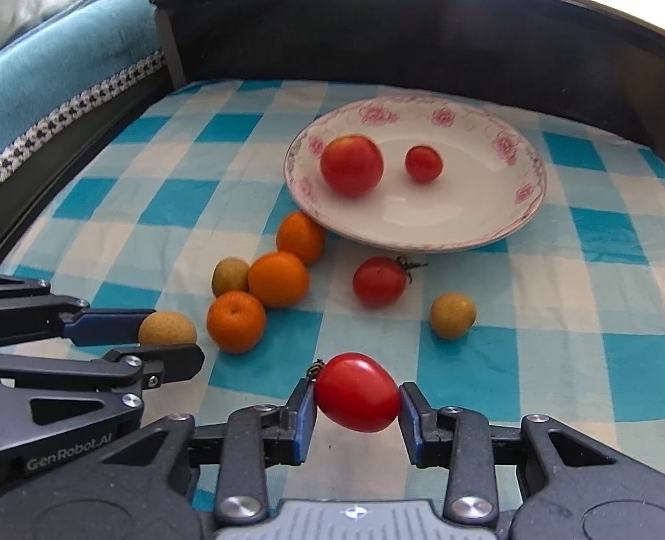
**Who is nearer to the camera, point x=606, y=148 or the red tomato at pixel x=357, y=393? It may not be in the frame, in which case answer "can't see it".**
The red tomato at pixel x=357, y=393

